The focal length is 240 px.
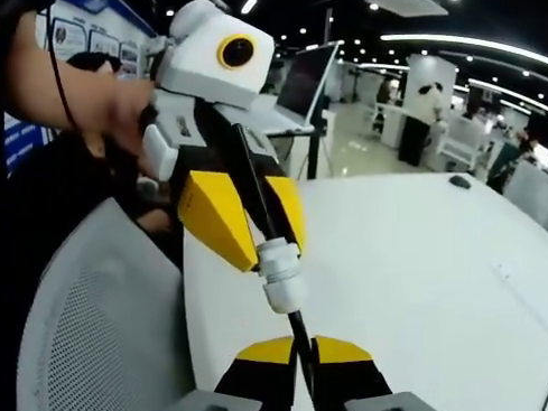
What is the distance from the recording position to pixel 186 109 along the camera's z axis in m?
0.140

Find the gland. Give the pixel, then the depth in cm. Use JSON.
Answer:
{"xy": [277, 272], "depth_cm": 9.7}

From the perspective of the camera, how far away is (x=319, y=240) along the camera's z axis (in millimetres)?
429

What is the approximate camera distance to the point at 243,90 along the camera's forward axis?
6.48 inches

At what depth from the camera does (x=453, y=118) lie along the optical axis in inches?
82.62

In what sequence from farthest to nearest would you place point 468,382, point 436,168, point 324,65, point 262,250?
1. point 436,168
2. point 324,65
3. point 468,382
4. point 262,250

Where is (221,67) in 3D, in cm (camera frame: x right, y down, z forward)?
(-3.8, -9.5, 14.1)

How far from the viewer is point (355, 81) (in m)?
5.078

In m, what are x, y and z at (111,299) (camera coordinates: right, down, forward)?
(-0.181, 0.097, 0.200)

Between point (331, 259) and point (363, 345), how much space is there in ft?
0.540

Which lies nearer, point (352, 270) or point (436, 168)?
point (352, 270)

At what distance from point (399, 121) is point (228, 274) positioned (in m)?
3.979

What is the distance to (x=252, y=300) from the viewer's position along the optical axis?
31.0 cm

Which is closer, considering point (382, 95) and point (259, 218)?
point (259, 218)

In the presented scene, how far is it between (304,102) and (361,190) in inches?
11.21

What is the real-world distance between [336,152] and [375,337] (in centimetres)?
330.9

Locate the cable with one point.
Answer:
(303, 335)

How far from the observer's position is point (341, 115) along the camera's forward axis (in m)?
4.944

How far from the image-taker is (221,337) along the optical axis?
25.7 cm
